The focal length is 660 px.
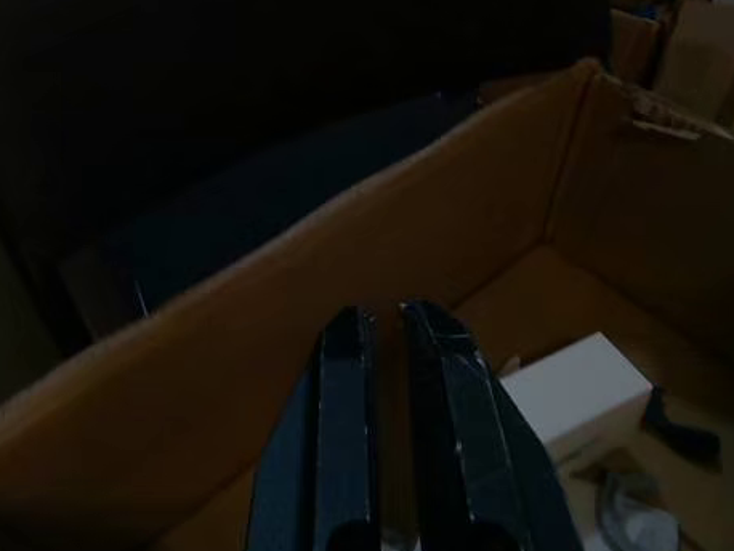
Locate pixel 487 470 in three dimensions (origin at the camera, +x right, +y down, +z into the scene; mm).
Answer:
(13, 21, 72)

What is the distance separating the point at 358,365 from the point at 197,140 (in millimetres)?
302

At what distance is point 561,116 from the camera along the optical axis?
1.462 ft

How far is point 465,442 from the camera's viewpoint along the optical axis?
7.4 cm

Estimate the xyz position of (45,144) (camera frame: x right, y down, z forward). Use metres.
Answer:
(-0.165, -0.067, 0.325)

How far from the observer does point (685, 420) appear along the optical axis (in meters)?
0.458

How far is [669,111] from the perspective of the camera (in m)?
0.408

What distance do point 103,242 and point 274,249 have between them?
103 millimetres

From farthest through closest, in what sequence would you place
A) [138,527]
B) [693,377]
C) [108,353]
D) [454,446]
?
[693,377]
[138,527]
[108,353]
[454,446]

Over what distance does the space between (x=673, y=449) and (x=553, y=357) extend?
11.3 cm

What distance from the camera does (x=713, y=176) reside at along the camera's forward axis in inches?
16.18

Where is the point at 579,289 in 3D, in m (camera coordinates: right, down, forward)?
(0.170, 0.010, 0.531)

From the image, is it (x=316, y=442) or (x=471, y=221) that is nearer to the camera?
(x=316, y=442)

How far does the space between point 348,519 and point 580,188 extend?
1.530ft

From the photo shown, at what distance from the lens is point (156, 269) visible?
37.4 centimetres

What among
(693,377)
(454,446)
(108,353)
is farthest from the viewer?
(693,377)

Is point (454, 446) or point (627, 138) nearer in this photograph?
point (454, 446)

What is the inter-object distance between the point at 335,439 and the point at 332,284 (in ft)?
0.975

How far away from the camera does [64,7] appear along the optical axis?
0.308m

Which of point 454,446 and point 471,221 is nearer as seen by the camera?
point 454,446

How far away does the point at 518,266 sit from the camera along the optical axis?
0.545m

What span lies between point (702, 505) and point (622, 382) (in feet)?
0.331

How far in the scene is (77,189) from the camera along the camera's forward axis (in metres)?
0.340
